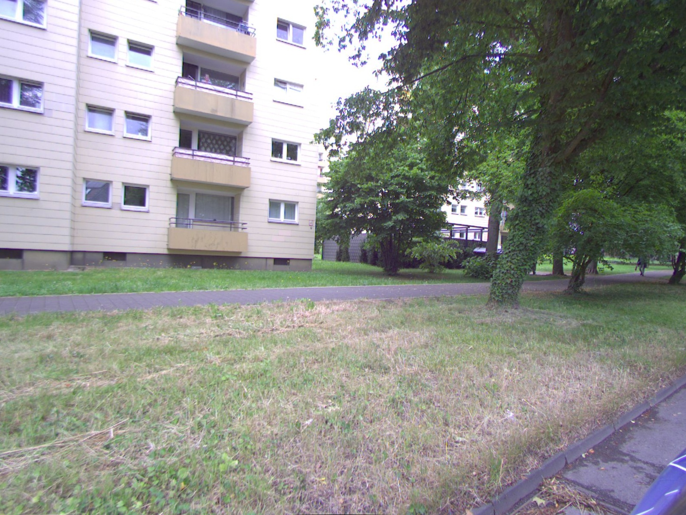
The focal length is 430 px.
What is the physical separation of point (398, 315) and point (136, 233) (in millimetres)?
12862

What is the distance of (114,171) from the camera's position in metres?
15.9

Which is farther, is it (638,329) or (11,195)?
(11,195)

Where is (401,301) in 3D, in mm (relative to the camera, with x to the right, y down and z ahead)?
(1375, 1001, 9972)

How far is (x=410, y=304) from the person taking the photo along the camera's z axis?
9.58 metres

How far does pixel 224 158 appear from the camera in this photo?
17282 mm

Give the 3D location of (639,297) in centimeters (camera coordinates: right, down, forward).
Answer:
(911, 118, 1315)

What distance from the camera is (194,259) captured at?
57.4 ft

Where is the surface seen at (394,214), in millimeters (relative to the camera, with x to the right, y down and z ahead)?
(2085, -1665, 17093)

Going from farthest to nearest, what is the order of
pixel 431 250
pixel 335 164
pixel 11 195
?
1. pixel 431 250
2. pixel 335 164
3. pixel 11 195

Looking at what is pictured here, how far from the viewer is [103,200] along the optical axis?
16.3 meters

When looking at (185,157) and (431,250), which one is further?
(431,250)

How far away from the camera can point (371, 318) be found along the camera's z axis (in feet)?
23.7

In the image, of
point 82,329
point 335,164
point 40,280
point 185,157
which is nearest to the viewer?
point 82,329

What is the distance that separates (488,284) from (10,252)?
14.4 meters

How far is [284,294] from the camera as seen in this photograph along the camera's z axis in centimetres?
1020

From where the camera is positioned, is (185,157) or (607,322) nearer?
(607,322)

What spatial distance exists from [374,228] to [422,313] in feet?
38.9

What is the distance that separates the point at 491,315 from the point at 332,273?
406 inches

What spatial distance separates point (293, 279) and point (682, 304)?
36.8 ft

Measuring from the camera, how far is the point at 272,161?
18926 mm

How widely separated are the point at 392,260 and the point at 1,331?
623 inches

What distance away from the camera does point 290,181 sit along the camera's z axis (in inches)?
763
